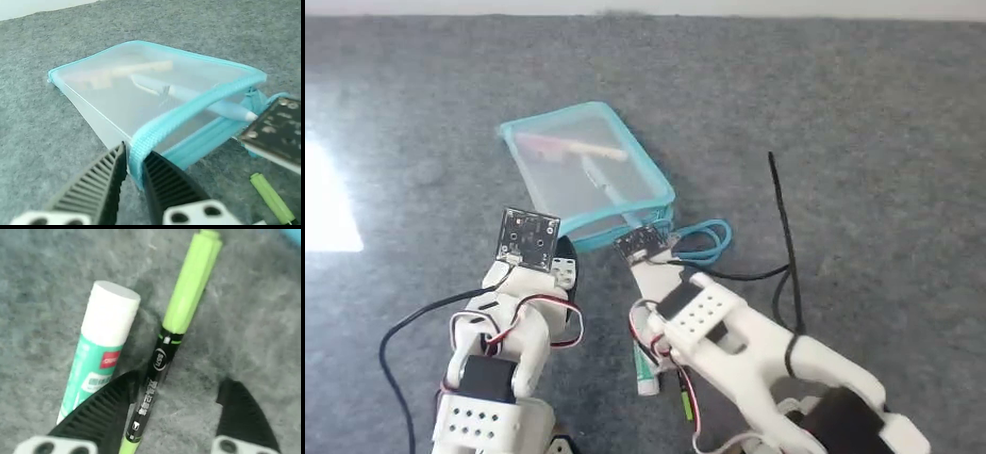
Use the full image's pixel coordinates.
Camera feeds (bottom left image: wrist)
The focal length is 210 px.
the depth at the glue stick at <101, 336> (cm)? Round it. The camera is 9 cm from the glue stick at <101, 336>.
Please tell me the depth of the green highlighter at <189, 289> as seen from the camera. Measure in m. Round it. Around 0.10 m.
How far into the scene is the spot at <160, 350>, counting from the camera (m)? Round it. I'd say 0.11 m.
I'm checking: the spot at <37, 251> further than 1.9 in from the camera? Yes.
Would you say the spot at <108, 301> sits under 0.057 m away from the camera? No.
